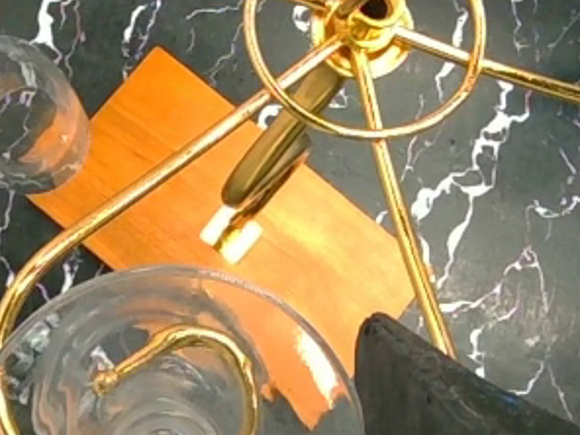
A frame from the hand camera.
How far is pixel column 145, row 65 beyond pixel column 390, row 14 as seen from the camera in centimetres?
30.3 centimeters.

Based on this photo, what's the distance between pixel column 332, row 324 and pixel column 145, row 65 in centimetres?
18.6 centimeters.

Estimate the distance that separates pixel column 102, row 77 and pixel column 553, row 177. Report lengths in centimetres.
28.6 centimeters.

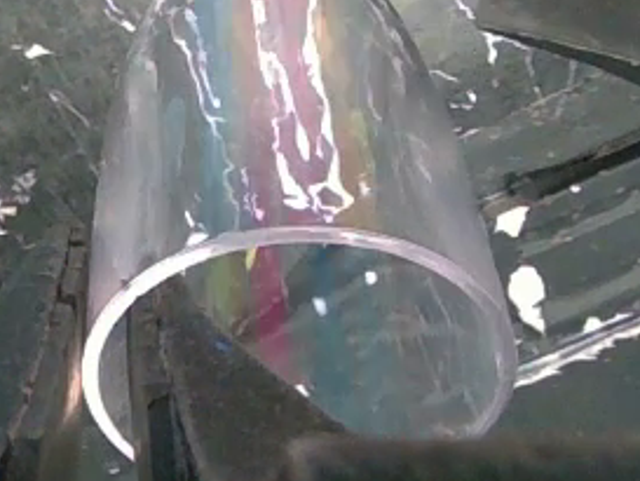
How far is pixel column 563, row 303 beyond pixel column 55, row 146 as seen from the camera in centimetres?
6.1 centimeters.

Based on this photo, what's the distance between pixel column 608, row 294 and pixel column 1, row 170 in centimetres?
23.2 centimeters.

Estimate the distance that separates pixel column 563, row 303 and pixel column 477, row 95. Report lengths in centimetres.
9.4 centimeters.

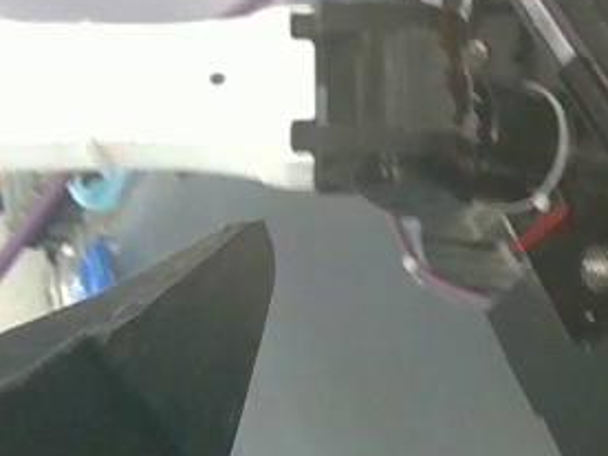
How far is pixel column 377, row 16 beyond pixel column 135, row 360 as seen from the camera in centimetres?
27.5 centimeters.

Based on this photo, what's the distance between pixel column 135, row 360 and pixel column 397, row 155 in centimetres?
27.5 centimeters.

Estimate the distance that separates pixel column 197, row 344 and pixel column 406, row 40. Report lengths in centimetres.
27.5 centimeters.

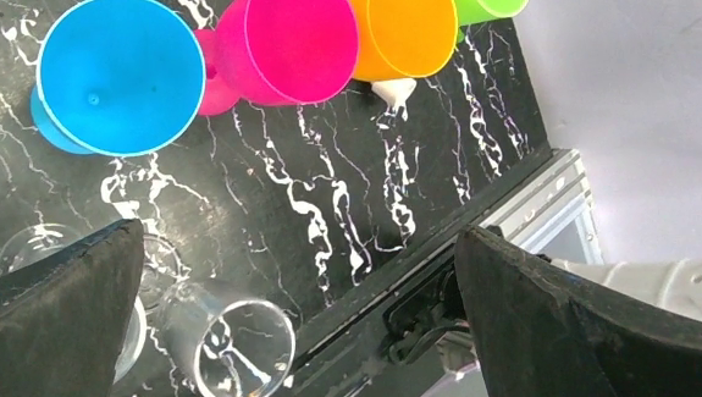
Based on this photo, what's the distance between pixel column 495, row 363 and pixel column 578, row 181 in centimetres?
72.1 centimeters.

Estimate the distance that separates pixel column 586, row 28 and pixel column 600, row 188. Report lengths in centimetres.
23.7 centimeters.

